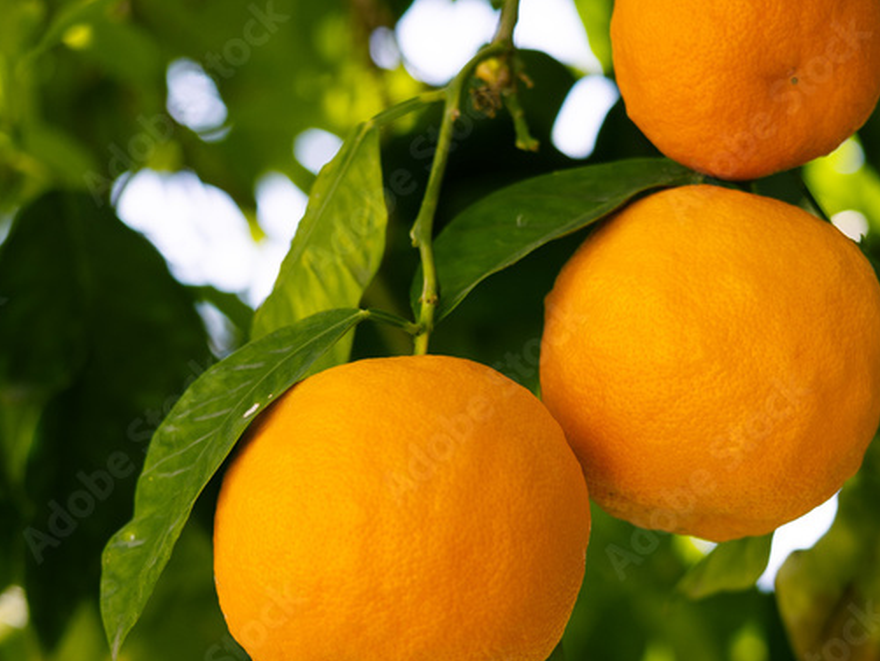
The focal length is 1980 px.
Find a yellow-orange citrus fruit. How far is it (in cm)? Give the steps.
Position in the image: (400, 539)
Edge pixels: (249, 654), (554, 423)
Size in pixels = √((554 − 249)² + (654 − 423)²) = 383 px
Physical size ≈ 6.9 cm
Depth = focal length × physical size ÷ size in pixels = 1980 × 6.9 ÷ 383 = 35.7 cm
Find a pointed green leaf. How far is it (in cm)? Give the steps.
Position in the image: (200, 456)
Edge pixels: (102, 618), (316, 312)
Size in pixels = √((316 − 102)² + (618 − 312)²) = 373 px
Physical size ≈ 6.8 cm
Depth = focal length × physical size ÷ size in pixels = 1980 × 6.8 ÷ 373 = 36.1 cm
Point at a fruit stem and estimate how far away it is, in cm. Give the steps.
Position in the image: (430, 206)
Edge pixels: (416, 353), (479, 51)
Size in pixels = √((479 − 416)² + (353 − 51)²) = 309 px
Physical size ≈ 5.9 cm
Depth = focal length × physical size ÷ size in pixels = 1980 × 5.9 ÷ 309 = 37.8 cm
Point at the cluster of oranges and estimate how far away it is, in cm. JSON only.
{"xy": [635, 362], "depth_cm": 36.9}
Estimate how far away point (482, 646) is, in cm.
35.9
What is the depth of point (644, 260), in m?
0.37
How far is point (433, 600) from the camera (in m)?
0.35
